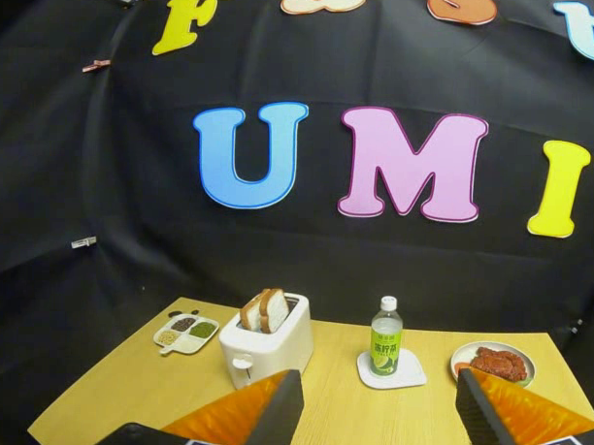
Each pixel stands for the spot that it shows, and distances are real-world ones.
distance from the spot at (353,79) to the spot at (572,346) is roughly 47.6 inches
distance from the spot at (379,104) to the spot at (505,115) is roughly 12.5 inches
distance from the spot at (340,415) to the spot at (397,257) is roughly 19.2 inches
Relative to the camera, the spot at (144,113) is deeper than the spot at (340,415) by 18.6 inches.
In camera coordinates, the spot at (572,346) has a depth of 27.7 inches.
